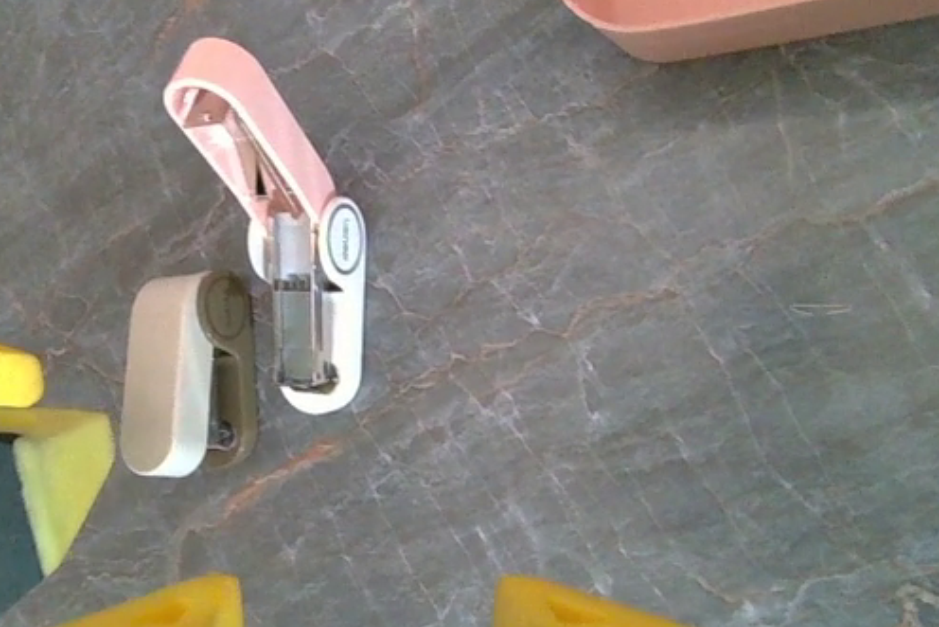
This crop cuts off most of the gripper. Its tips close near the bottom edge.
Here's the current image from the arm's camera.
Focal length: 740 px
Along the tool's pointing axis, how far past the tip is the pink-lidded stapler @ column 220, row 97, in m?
0.120 metres
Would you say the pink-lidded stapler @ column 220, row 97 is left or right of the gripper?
left
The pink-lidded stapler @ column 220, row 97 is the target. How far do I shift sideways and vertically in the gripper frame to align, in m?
left by 0.036 metres; up by 0.045 metres
